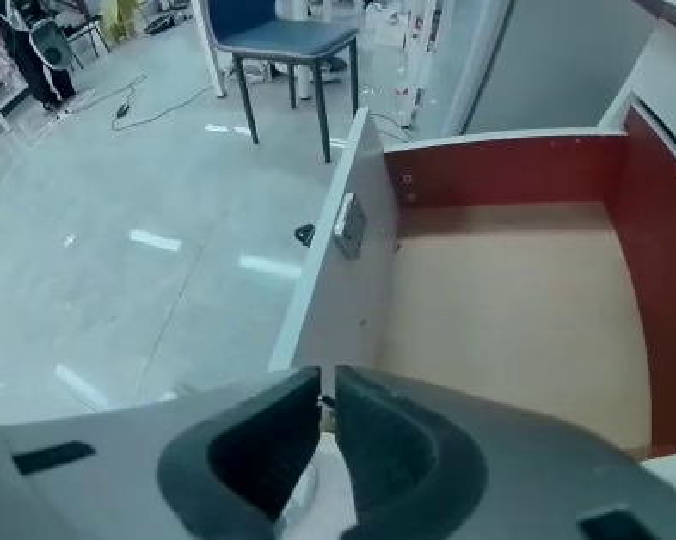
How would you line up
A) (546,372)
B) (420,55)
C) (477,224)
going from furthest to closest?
(420,55)
(477,224)
(546,372)

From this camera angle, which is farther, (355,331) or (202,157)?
(202,157)

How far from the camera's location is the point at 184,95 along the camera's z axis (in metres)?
1.19

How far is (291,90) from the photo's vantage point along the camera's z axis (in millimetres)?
1045

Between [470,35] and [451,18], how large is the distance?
244 millimetres

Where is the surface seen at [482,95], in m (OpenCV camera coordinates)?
(0.329, -0.383, 0.465)

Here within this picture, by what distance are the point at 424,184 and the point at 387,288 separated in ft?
0.43

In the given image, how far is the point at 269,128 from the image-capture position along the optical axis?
1.03 meters

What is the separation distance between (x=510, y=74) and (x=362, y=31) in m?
2.23

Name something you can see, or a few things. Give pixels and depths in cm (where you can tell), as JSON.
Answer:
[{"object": "screwdriver", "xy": [325, 403]}, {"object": "blue chair", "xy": [277, 24], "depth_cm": 70.5}]

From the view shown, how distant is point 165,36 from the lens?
188.1 cm

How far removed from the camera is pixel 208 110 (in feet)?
3.61

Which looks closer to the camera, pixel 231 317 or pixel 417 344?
pixel 417 344

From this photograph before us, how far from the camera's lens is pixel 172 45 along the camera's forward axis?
169.0 centimetres

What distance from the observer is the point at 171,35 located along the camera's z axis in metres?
1.90

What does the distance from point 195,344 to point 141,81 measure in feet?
6.65

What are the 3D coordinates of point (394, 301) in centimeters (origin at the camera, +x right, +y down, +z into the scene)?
(6.3, 3.6, 28.8)

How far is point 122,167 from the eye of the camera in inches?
36.02
